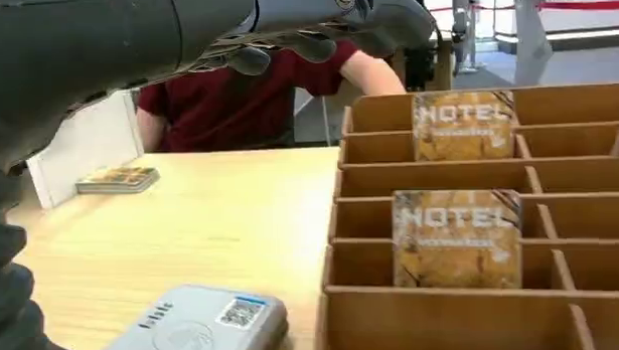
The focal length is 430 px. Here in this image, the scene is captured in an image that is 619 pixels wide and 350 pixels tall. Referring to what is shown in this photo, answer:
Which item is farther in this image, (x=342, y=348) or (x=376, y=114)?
(x=376, y=114)

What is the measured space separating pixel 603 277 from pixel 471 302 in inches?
2.45

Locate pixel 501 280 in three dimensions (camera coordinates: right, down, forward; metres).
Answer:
(0.084, 0.046, 0.185)

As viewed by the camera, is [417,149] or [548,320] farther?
[417,149]

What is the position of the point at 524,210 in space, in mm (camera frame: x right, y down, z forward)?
(101, 17, 198)

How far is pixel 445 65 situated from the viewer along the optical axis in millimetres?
1838

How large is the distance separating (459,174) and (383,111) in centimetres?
7.2

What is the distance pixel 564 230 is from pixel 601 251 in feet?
0.073

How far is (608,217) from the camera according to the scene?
0.191 metres

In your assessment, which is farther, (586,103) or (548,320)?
(586,103)

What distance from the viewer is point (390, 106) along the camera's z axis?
272 mm

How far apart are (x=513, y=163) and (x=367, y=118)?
0.317 ft

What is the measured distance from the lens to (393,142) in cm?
25.1

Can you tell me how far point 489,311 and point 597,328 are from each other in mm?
40

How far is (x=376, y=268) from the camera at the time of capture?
0.674 ft

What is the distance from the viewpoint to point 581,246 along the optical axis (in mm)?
177

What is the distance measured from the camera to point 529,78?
2.367m

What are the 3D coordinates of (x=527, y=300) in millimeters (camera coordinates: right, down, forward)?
(85, 49, 165)

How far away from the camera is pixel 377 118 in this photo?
27.7 cm

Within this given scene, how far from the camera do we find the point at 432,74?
1.801 meters

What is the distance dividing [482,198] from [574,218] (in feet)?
0.157
